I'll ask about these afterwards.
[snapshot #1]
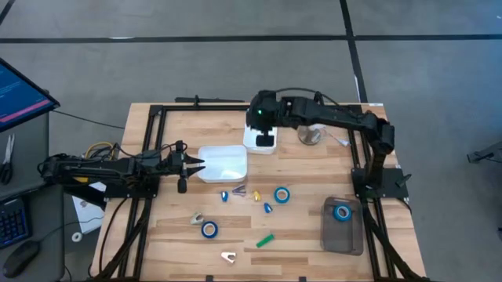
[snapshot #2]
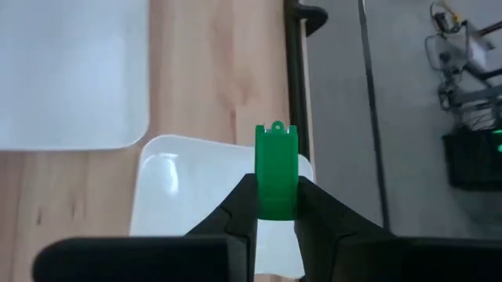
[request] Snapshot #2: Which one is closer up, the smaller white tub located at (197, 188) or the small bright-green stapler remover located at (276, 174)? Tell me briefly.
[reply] The small bright-green stapler remover sits closer.
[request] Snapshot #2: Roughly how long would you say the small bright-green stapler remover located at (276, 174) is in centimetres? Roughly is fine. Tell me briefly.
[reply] I'd guess 4 cm.
